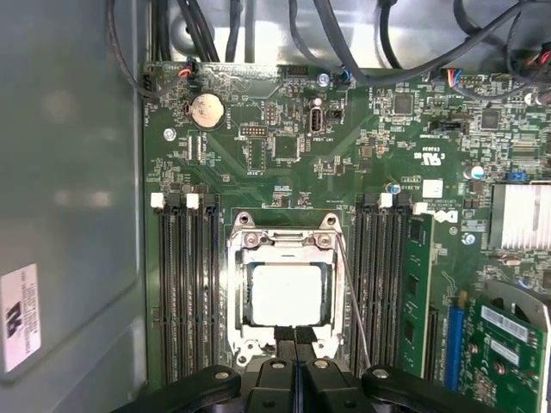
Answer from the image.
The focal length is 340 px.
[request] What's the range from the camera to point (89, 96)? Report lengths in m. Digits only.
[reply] 0.147
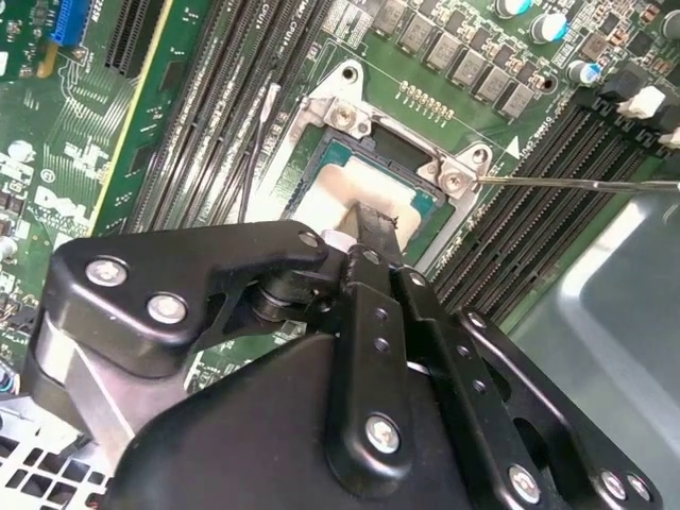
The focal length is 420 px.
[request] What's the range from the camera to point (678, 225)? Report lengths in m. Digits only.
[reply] 0.148
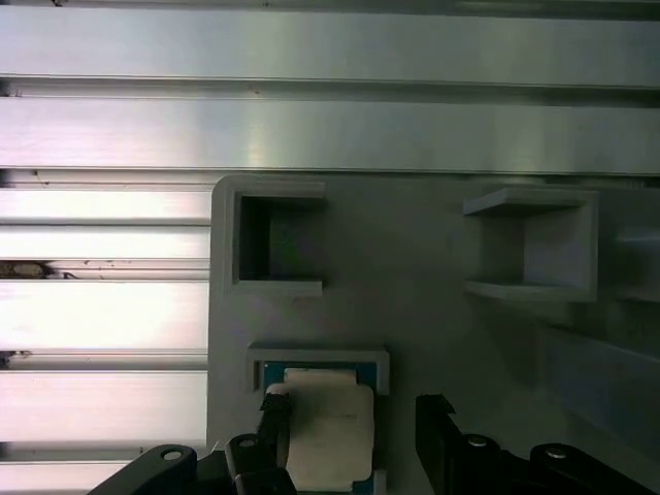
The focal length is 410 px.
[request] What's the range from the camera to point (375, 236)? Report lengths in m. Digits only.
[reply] 0.174
